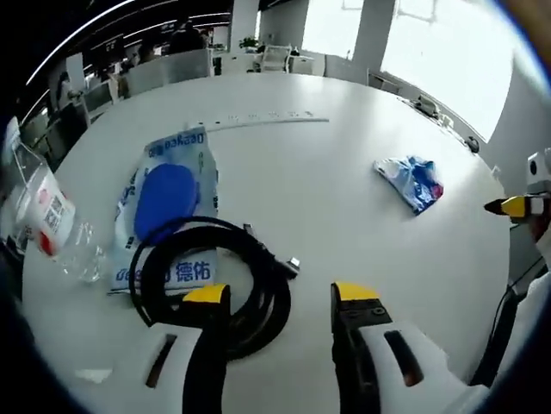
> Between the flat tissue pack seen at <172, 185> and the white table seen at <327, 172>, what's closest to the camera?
The flat tissue pack.
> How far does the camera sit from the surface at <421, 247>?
16.9 cm.
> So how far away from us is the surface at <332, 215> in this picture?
18.7 cm.
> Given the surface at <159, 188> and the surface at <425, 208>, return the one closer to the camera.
The surface at <159, 188>.
